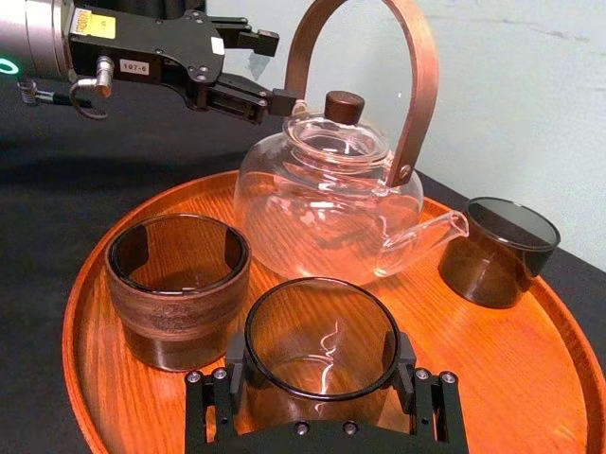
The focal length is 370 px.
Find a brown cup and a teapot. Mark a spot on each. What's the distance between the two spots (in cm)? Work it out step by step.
Brown cup: at (177, 267), depth ~ 23.2 cm
Teapot: at (329, 200), depth ~ 23.4 cm
Offset in the image plane ~ 10.3 cm
Depth offset = 23.4 - 23.2 = 0.2 cm
Total distance = sqrt(offset in the image plane**2 + depth offset**2) = sqrt(10.3**2 + 0.2**2) = 10.3 cm
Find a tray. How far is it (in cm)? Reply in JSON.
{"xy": [525, 363], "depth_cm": 23.7}
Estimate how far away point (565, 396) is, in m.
0.22
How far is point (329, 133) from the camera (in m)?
0.25
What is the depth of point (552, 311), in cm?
27.1
